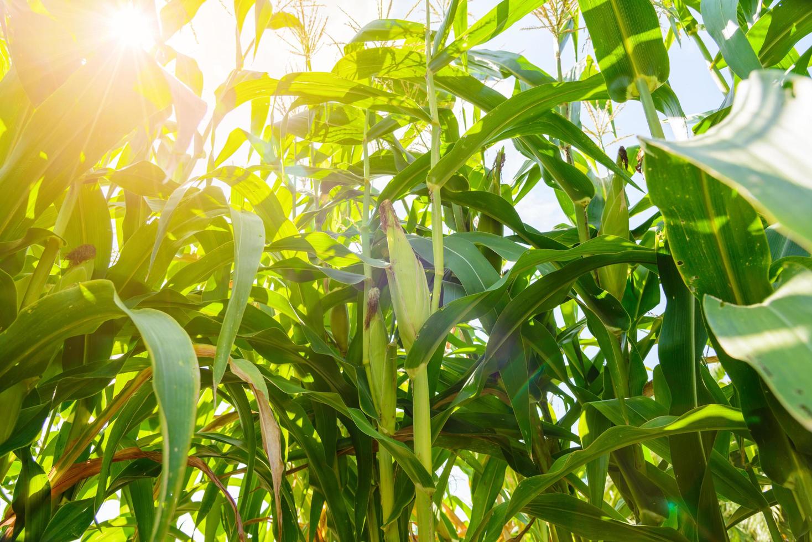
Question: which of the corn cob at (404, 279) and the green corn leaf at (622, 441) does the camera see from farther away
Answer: corn cob

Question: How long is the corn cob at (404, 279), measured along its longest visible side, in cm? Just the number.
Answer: 26

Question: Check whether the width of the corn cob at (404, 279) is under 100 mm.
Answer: Yes.

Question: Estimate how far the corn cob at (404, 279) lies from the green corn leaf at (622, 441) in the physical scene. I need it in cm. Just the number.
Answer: 43

